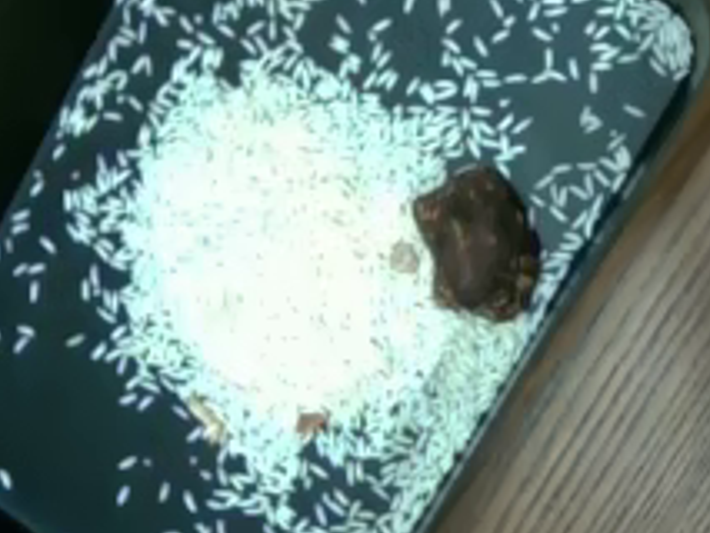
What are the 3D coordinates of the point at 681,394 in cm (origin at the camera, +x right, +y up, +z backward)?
(9.4, -3.7, -30.2)

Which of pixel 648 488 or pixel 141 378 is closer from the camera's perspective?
pixel 648 488

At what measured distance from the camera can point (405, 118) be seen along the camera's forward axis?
12.69 inches

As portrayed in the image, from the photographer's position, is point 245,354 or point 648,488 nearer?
point 648,488

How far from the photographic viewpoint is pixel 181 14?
0.347 meters

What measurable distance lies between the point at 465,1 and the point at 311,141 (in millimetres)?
63

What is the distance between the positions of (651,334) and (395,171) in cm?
9.0

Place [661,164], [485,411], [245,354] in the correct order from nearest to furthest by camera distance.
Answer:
[661,164]
[485,411]
[245,354]

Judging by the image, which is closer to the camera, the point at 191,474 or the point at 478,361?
the point at 478,361

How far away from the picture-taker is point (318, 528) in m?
0.346

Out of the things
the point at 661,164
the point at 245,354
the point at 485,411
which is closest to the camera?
the point at 661,164

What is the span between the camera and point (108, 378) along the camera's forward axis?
36.9 cm

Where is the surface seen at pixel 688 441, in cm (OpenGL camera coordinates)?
(9.6, -5.1, -30.3)

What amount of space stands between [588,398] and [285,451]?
0.317 feet

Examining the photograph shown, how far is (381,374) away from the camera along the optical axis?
0.333 meters

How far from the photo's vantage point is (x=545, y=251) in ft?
1.016

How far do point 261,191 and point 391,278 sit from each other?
49 millimetres

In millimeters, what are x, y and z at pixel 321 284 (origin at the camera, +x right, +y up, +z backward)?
(-9, -5, -337)

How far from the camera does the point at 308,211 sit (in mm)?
337

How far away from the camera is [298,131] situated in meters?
0.336

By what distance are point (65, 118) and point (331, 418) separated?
0.423 ft

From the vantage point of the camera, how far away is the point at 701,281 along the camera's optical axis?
0.297 m

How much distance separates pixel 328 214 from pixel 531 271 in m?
0.065
